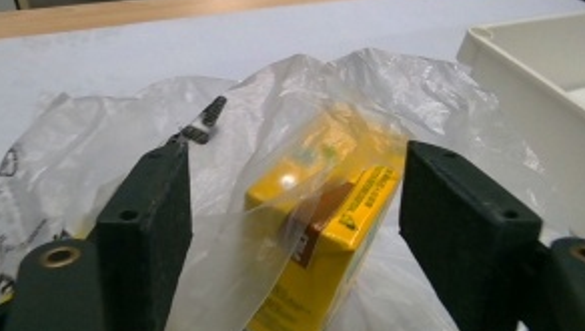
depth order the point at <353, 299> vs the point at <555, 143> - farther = the point at <555, 143>
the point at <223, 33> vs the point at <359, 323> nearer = the point at <359, 323>
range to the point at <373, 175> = 15.8 cm
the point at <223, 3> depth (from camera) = 50.7 cm
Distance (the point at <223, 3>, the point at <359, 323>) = 40.7 cm
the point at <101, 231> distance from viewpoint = 6.7 cm
